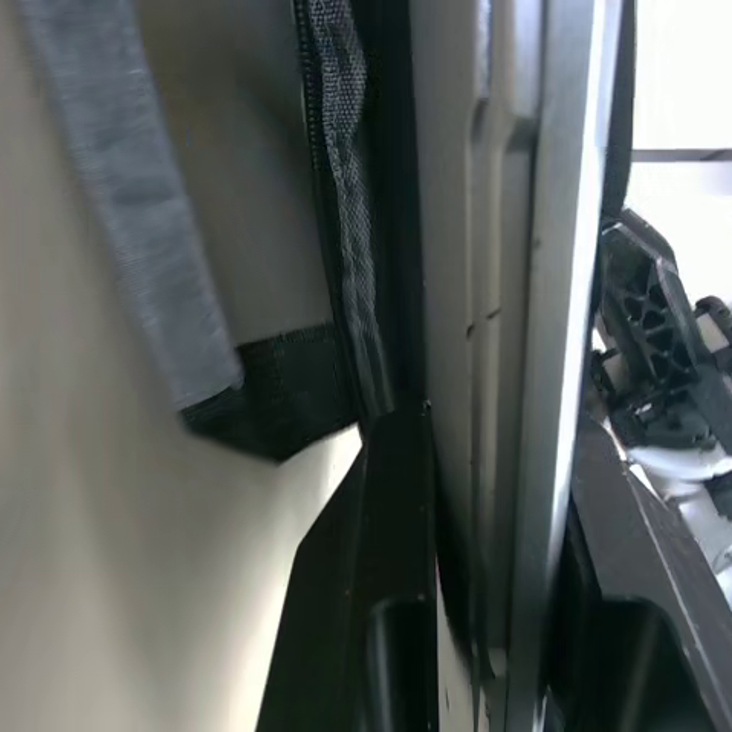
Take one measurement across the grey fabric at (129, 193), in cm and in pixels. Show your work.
True size ≈ 1.4 cm
Opposite edges: (95, 206), (179, 176)
Size in pixels = √((179 - 95)² + (206 - 176)²) = 89 px
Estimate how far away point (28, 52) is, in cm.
7.3
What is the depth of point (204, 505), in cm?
11.2
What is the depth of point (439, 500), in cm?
7.4
